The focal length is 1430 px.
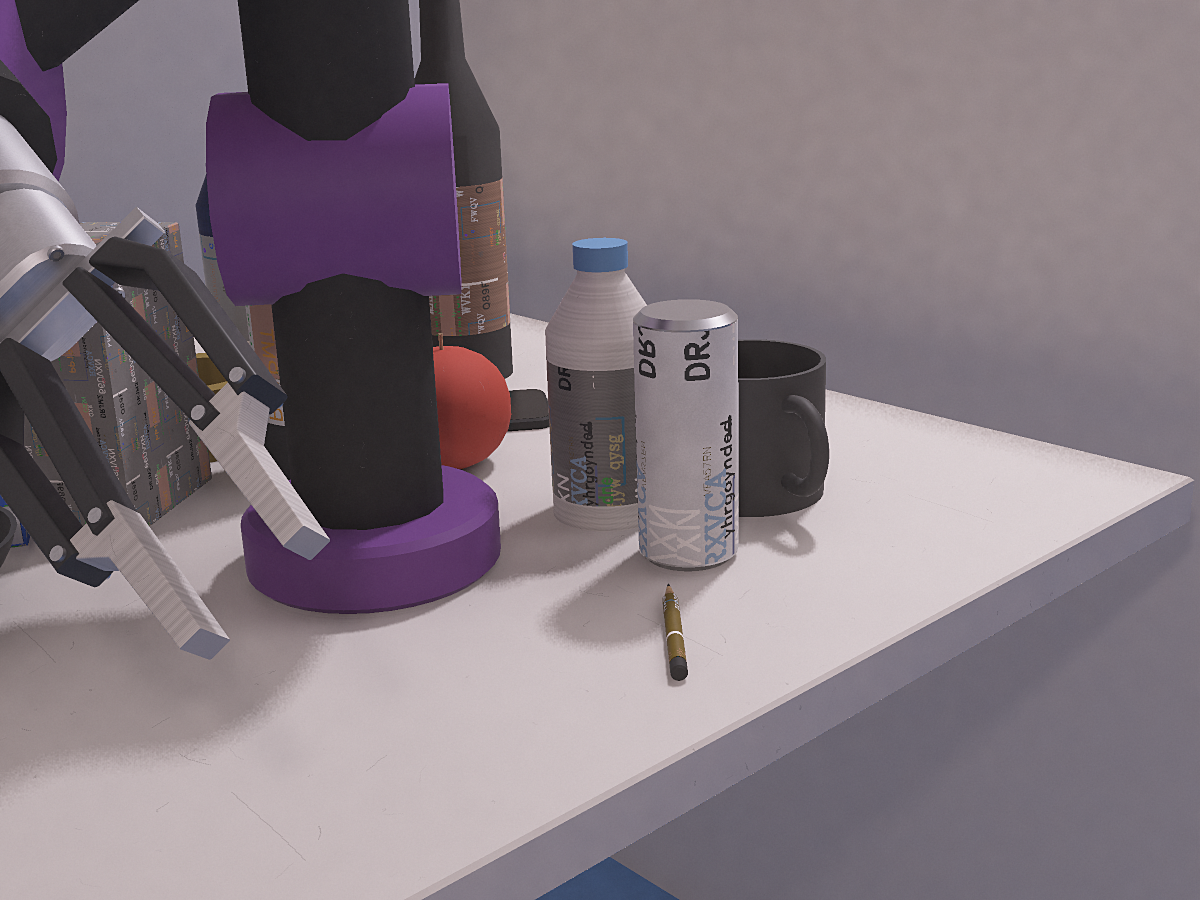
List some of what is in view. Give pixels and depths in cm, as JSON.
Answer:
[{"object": "can", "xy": [687, 433], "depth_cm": 71.7}]

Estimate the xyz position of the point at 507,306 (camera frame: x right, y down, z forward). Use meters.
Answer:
(-0.070, -0.109, 1.090)

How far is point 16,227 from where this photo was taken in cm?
43.8

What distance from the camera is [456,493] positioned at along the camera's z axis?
0.767 metres

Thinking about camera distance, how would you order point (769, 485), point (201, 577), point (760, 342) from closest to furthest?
point (201, 577) → point (769, 485) → point (760, 342)

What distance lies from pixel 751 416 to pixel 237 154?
1.013ft

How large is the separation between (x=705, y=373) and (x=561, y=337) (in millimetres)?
101

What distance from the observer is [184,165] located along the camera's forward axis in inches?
178.38

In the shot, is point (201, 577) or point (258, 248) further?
point (201, 577)

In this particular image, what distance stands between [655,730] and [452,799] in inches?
3.65

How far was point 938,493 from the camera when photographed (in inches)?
33.05

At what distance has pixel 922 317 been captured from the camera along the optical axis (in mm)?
1134

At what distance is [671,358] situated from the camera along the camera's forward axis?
70.6 centimetres

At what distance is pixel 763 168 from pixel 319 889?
851 mm

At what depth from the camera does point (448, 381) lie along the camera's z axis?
866 millimetres

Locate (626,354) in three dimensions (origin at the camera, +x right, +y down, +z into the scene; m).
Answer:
(0.014, -0.051, 0.770)

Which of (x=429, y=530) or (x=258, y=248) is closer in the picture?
(x=258, y=248)

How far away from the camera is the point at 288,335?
700 millimetres
